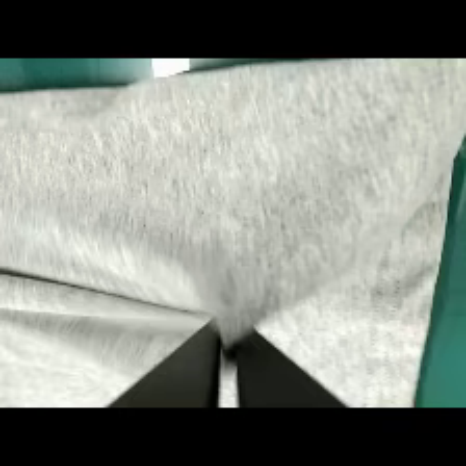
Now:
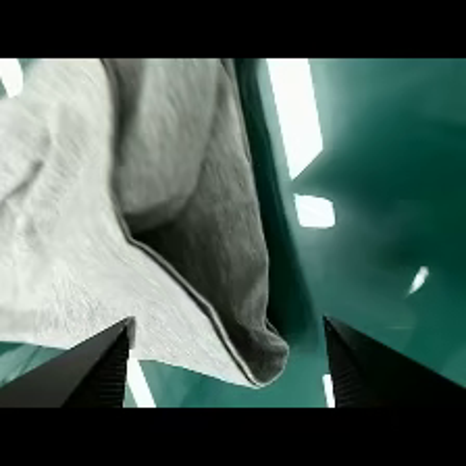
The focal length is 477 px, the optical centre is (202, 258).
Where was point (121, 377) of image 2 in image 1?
on the gripper
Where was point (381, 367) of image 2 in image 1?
on the gripper
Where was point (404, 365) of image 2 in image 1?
on the gripper
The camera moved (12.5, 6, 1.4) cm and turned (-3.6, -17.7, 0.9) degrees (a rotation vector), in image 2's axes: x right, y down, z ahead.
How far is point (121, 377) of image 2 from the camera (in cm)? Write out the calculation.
Same point in image 1: it moves with the camera, so can't triangulate
Depth ≈ 15.5 cm
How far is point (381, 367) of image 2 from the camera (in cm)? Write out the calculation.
Same point in image 1: it moves with the camera, so can't triangulate
Depth ≈ 12.2 cm
